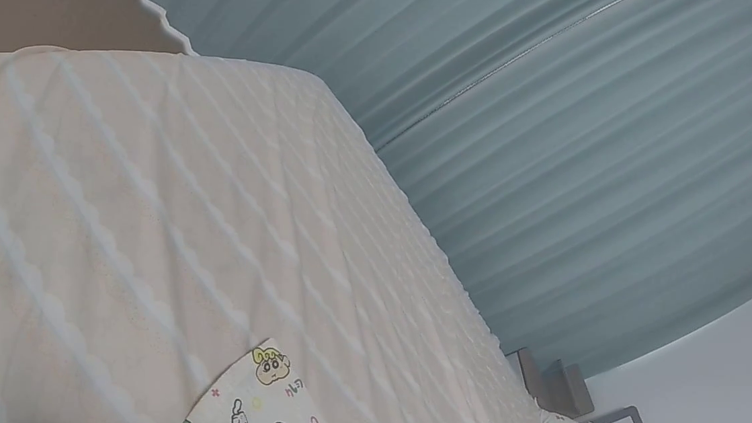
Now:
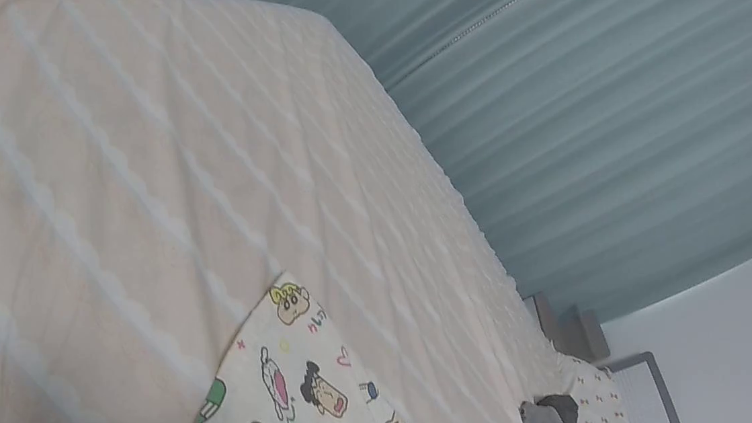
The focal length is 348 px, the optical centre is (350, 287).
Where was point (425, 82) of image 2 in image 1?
[415, 143]
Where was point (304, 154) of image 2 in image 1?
[291, 227]
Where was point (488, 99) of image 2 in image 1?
[475, 161]
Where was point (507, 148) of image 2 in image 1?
[493, 208]
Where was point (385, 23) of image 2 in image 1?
[379, 85]
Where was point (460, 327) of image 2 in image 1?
[440, 393]
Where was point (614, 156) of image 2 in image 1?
[598, 215]
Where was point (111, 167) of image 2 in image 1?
[100, 248]
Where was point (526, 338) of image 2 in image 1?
[509, 397]
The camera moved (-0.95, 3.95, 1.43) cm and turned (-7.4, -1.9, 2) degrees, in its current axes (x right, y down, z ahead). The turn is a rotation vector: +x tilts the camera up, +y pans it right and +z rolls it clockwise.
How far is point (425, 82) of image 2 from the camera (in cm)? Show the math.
Same point in image 1: (415, 143)
Lens distortion: too large to triangulate
Depth by eye ≈ 118.6 cm
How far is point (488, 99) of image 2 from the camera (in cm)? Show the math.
Same point in image 1: (475, 161)
Lens distortion: too large to triangulate
Depth by eye ≈ 117.6 cm
